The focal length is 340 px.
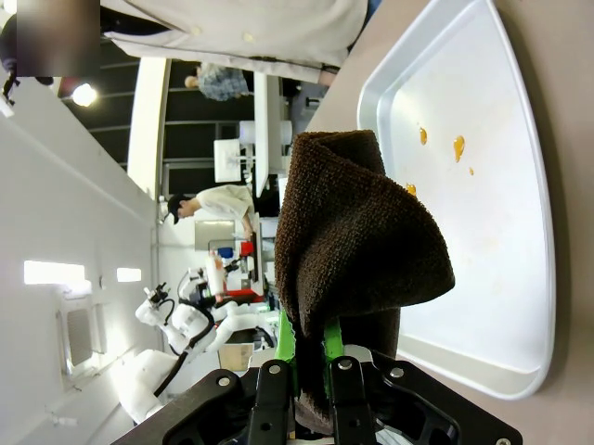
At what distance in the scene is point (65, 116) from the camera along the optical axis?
2.413 m

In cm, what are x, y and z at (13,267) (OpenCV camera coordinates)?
(-188.7, 25.6, 167.0)

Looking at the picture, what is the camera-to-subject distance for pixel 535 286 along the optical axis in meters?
0.206

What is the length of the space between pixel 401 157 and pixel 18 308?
2.441 metres

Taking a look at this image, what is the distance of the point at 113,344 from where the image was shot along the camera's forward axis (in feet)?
10.678

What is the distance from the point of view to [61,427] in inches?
70.48

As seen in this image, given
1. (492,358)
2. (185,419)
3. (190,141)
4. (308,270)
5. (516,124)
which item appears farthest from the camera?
(190,141)

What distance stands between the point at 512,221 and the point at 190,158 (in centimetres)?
607.4

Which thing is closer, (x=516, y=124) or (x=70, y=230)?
(x=516, y=124)

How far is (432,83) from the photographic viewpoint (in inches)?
12.83

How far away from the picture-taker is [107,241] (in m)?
3.461

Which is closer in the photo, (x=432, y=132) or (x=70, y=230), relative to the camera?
(x=432, y=132)

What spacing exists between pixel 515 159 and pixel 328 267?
0.205 meters

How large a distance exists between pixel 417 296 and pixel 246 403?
0.242ft

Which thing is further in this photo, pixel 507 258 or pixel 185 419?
pixel 507 258

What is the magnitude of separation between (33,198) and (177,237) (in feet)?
11.482

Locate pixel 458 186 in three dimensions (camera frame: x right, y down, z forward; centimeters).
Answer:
(15.6, -4.1, 30.0)

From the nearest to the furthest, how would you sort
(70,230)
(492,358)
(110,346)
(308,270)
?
(308,270), (492,358), (70,230), (110,346)

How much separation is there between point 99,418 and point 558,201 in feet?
11.813

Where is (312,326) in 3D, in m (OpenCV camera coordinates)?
(0.005, 0.035, 0.118)

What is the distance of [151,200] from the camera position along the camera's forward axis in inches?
212.52

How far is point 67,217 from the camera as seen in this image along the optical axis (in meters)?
2.527

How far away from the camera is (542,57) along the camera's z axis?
17.6 cm
